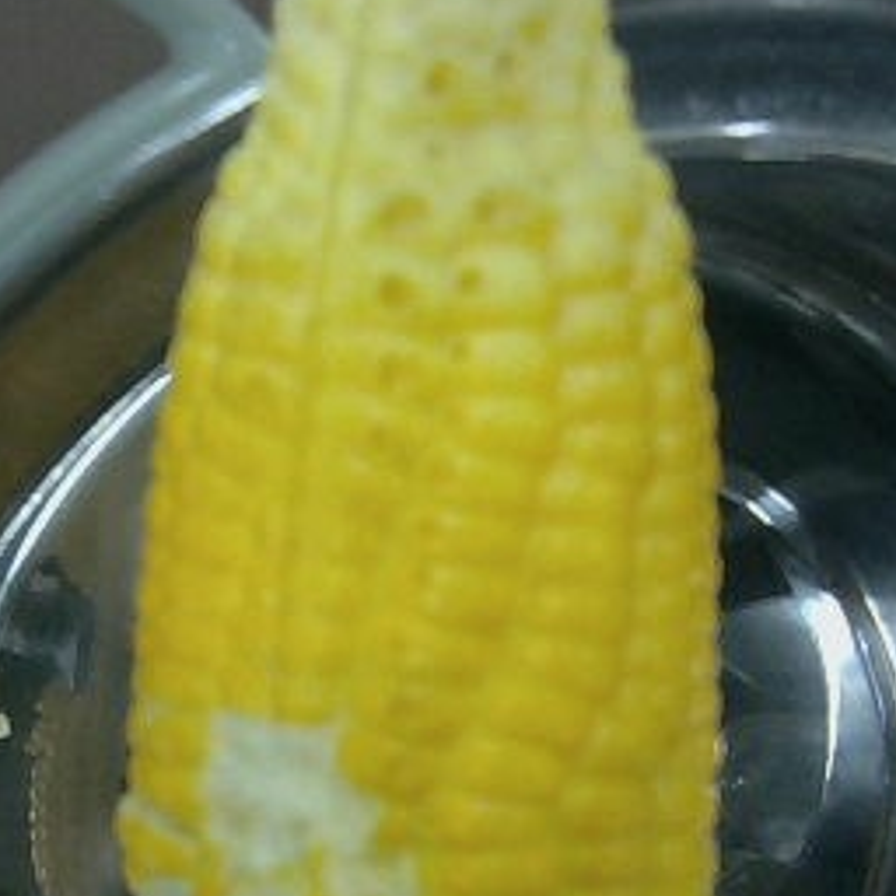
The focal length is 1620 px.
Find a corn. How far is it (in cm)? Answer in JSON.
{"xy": [418, 817], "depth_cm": 12.4}
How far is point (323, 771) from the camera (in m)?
0.125
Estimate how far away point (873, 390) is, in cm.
25.1
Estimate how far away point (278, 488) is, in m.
0.123
